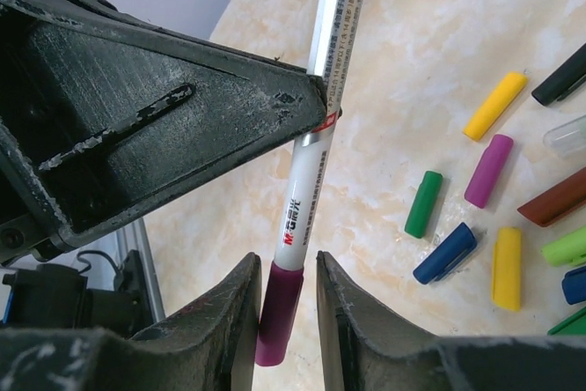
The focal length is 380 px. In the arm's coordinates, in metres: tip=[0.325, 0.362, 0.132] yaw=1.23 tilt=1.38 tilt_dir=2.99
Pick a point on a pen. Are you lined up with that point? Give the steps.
Pen: at (274, 343)
Spot straight below the gripper: (289, 260)
Error right in the image ≈ 0.002 m
Error up in the image ≈ -0.031 m
Image right, in the arm's axes = (cos(yaw), sin(yaw)) = (cos(1.23), sin(1.23)) = (0.334, 0.942)
Image up, in the arm's axes = (-sin(yaw), cos(yaw)) = (-0.942, 0.334)
Move = error right × image right + error up × image up = 0.002 × (0.334, 0.942) + (-0.031) × (-0.942, 0.334) = (0.030, -0.008) m
Goal = tip + move = (0.325, 0.362) + (0.030, -0.008) = (0.355, 0.354) m
Distance to move = √(0.030² + (-0.008)²) = 0.031 m
Lined up (within 0.02 m)? 0.031 ≥ 0.02, so no
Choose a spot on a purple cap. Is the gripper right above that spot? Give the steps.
Purple cap: at (494, 156)
Spot straight below the gripper: (289, 260)
Error right in the image ≈ 0.058 m
Error up in the image ≈ 0.069 m
Image right, in the arm's axes = (cos(yaw), sin(yaw)) = (cos(1.23), sin(1.23)) = (0.334, 0.942)
Image up, in the arm's axes = (-sin(yaw), cos(yaw)) = (-0.942, 0.334)
Move = error right × image right + error up × image up = 0.058 × (0.334, 0.942) + 0.069 × (-0.942, 0.334) = (-0.046, 0.078) m
Goal = tip + move = (0.325, 0.362) + (-0.046, 0.078) = (0.279, 0.440) m
Distance to move = √((-0.046)² + 0.078²) = 0.091 m
Lined up (within 0.02 m)? 0.091 ≥ 0.02, so no
